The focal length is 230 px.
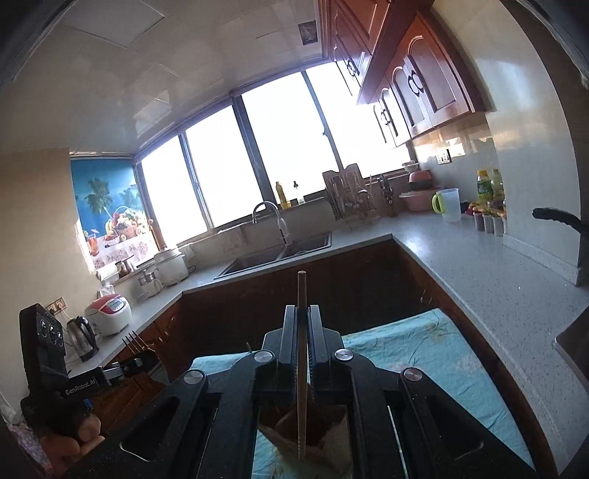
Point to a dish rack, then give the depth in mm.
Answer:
[350, 195], 1474 mm

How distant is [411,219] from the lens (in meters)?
1.251

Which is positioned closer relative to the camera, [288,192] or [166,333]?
[166,333]

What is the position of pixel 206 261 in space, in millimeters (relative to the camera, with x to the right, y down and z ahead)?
(-854, 80, 1970)

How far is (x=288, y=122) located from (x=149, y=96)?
3.995 ft

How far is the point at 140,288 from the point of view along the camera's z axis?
1595 millimetres

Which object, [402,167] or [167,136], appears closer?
[402,167]

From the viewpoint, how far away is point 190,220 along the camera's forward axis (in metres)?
2.094

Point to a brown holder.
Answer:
(324, 435)

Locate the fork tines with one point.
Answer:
[134,341]

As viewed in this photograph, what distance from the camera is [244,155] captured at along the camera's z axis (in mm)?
1869

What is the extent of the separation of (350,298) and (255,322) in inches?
25.09

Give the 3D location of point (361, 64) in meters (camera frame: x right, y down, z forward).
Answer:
(0.346, -1.047, 0.901)

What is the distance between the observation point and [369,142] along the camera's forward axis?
5.528ft

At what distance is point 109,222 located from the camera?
5.014ft

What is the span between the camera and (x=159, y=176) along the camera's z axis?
200.5cm

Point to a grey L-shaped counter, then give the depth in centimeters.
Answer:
(479,265), 53.1 centimeters

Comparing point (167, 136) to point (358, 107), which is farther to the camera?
point (167, 136)

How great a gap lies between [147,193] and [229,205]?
1.049 metres

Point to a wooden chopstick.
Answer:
(302, 354)

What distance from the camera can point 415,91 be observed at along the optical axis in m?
0.709

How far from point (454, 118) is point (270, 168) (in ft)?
5.099

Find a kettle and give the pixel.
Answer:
[83,337]
